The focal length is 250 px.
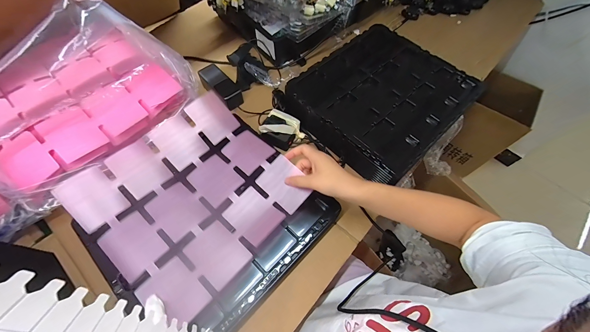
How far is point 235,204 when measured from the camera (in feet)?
1.47

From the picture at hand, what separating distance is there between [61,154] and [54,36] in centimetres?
30.1

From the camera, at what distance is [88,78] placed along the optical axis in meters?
0.49

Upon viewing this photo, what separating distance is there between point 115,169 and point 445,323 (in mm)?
517

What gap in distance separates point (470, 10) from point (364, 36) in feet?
1.63

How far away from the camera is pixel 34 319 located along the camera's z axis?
145 millimetres

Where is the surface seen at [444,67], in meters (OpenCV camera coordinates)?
(0.377, -0.248, 0.633)

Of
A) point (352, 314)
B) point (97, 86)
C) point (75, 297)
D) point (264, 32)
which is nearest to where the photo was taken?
point (75, 297)

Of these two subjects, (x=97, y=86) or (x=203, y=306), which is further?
(x=97, y=86)

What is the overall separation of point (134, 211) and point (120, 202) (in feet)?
0.09

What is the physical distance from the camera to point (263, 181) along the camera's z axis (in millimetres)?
464

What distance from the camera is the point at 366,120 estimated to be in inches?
22.37

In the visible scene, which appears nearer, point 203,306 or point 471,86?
point 203,306

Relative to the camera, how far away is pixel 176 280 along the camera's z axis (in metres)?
0.38

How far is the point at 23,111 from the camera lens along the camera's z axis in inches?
17.65

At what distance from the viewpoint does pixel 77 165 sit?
445 mm

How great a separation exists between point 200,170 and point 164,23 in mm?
620

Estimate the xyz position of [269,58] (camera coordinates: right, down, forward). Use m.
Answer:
(-0.072, -0.306, 0.717)

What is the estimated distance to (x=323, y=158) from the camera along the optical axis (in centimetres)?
42.7

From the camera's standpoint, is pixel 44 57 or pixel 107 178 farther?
pixel 44 57

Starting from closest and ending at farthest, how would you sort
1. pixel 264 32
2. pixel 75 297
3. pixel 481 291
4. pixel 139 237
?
pixel 75 297, pixel 481 291, pixel 139 237, pixel 264 32

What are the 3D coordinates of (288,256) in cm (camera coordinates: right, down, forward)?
(-1.2, 15.8, 43.6)

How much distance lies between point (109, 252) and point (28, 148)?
8.84 inches
